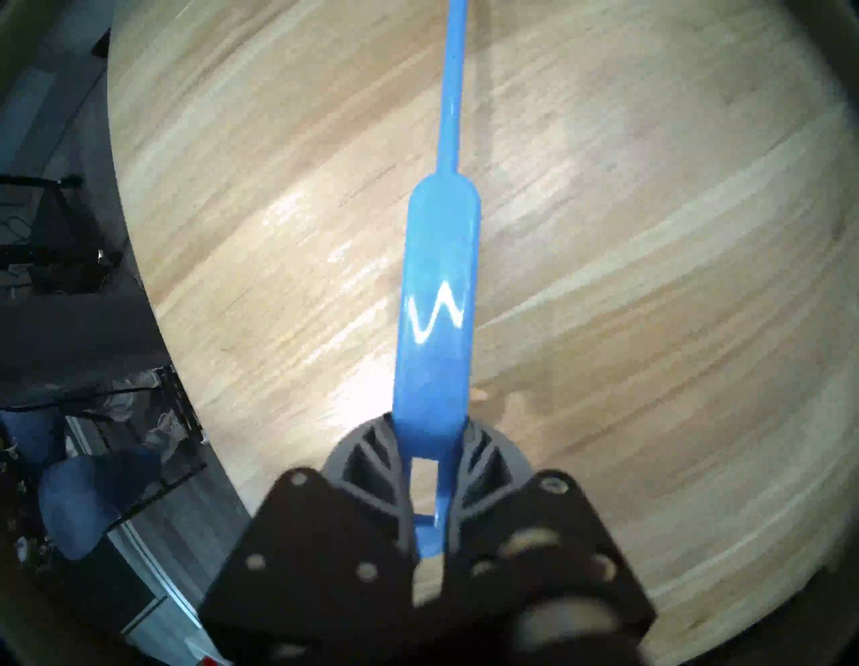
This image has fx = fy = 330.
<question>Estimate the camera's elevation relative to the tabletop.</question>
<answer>135 millimeters.</answer>
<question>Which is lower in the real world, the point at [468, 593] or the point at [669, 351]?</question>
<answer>The point at [669, 351].</answer>
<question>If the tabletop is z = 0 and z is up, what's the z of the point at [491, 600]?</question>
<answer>93 millimeters.</answer>
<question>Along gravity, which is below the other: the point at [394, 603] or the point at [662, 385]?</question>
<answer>The point at [662, 385].</answer>
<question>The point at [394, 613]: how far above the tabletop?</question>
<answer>97 millimeters.</answer>
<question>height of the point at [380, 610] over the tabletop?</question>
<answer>97 millimeters.</answer>
